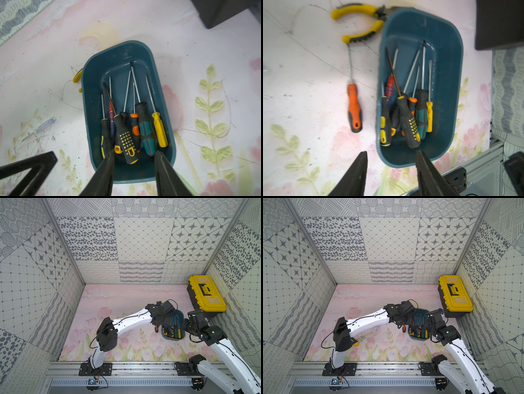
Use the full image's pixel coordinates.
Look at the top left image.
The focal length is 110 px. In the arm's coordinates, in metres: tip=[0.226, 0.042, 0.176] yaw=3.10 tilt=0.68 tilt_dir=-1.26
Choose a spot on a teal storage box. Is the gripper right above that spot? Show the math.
Teal storage box: pixel (113, 56)
Where the gripper would land: (151, 135)
Gap right in the image: about -0.083 m
Gap up in the image: about 0.165 m
Image right, in the arm's axes = (cos(yaw), sin(yaw)) = (cos(3.10), sin(3.10)) = (-0.999, 0.042)
Image up, in the arm's axes = (-sin(yaw), cos(yaw)) = (-0.042, -0.999)
Move = gap right * image right + gap up * image up = -0.083 * (-0.999, 0.042) + 0.165 * (-0.042, -0.999) = (0.076, -0.168) m
Goal = tip + move = (0.226, 0.042) + (0.076, -0.168) = (0.302, -0.126) m
Length of the move = sqrt(0.076^2 + (-0.168)^2) = 0.184 m
Lined up (within 0.02 m)? 0.184 >= 0.02, so no
